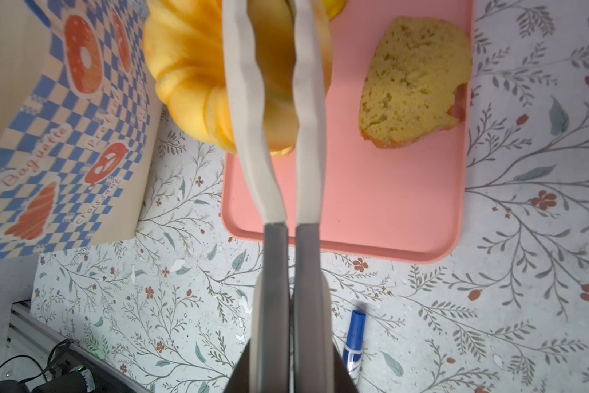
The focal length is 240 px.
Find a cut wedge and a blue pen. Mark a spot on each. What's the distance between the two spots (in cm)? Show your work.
Cut wedge: pixel (414, 79), depth ≈ 23.0 cm
Blue pen: pixel (354, 338), depth ≈ 24.5 cm
Difference across the image ≈ 24.1 cm
Depth difference = 24.5 − 23.0 = 1.5 cm
Distance = √(difference across the image² + depth difference²) = √(24.1² + 1.5²) = 24.1 cm
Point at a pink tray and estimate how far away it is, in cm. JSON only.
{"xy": [380, 205], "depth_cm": 25.5}
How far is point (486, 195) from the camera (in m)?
0.223
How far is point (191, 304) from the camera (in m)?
0.350
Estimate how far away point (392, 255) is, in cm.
24.2
